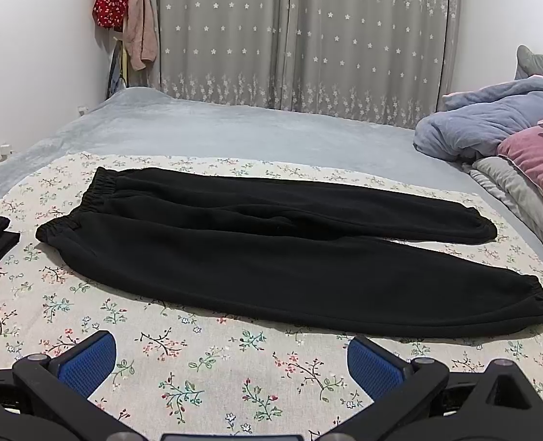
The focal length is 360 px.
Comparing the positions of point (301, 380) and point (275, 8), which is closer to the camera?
point (301, 380)

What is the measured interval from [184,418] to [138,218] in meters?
0.350

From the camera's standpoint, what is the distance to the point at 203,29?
7.595ft

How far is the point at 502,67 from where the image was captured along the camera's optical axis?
1.720 metres

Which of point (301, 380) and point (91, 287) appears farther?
point (91, 287)

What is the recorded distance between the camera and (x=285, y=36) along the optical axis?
227.6cm

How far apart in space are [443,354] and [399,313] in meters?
0.080

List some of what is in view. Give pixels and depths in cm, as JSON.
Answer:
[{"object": "floral cloth", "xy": [195, 383], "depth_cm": 31.3}]

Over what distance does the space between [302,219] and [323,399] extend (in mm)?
321

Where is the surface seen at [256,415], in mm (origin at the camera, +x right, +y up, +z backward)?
(-10, -172, -290)

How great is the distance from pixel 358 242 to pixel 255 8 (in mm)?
2284

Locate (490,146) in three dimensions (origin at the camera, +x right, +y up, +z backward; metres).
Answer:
(0.717, 0.257, -1.011)

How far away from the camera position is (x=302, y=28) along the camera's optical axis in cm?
227.4

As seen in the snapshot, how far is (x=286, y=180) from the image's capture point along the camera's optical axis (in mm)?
748

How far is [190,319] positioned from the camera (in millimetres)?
389

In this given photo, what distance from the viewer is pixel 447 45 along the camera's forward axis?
2226 millimetres

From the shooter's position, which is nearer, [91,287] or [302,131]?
[91,287]

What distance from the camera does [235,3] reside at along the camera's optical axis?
7.296 ft
